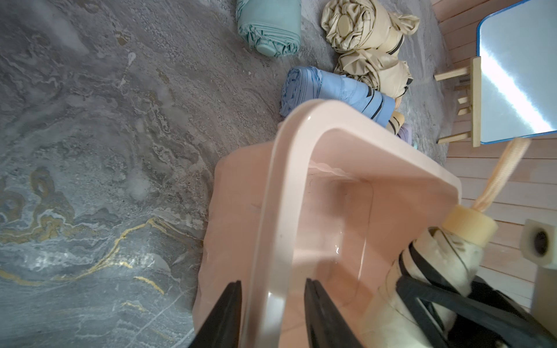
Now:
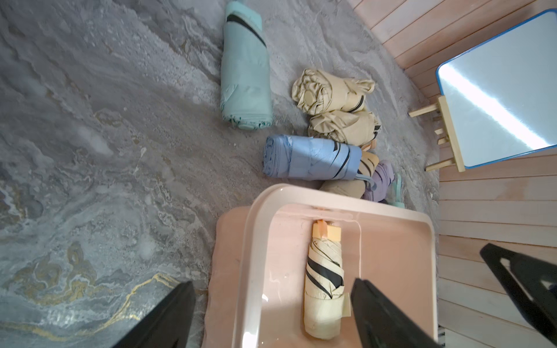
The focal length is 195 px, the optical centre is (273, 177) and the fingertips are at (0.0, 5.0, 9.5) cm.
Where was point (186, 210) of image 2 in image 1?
[188, 147]
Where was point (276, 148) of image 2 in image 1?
[303, 82]
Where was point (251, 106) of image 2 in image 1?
[277, 18]
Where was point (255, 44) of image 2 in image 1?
out of view
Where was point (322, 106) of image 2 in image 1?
[359, 38]
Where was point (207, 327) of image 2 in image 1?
[200, 283]
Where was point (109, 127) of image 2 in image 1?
[80, 10]
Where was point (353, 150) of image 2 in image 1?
[386, 100]
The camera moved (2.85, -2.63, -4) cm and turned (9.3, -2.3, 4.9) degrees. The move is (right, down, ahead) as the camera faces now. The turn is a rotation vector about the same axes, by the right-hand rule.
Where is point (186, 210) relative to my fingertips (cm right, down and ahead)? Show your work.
Same point in image 1: (188, 147)
Lens distortion: small, but non-square pixels can throw off triangulation
Depth ≈ 23.0 cm
Right of the camera ≈ -10.2 cm
Down from the camera ≈ 3.6 cm
From the fingertips = (right, down, depth) − fingertips = (-10.2, 3.6, 23.0) − (0.0, 5.0, 9.5) = (-10.2, -1.4, 13.5) cm
Between the fingers? no
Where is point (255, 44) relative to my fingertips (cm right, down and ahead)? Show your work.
Same point in image 1: out of view, so can't triangulate
Depth ≈ 25.5 cm
Right of the camera ≈ -2.3 cm
Down from the camera ≈ -16.4 cm
From the fingertips = (right, down, depth) − fingertips = (-2.3, -16.4, 25.5) − (0.0, 5.0, 9.5) = (-2.3, -21.4, 16.0) cm
Between the fingers? no
